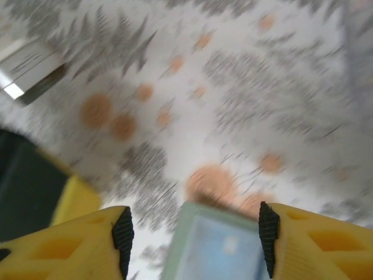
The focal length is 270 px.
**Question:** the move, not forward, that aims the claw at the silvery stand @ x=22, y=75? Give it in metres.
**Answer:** Left 0.111 m and up 0.022 m.

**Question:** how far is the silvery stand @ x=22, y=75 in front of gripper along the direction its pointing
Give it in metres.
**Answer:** About 0.099 m.

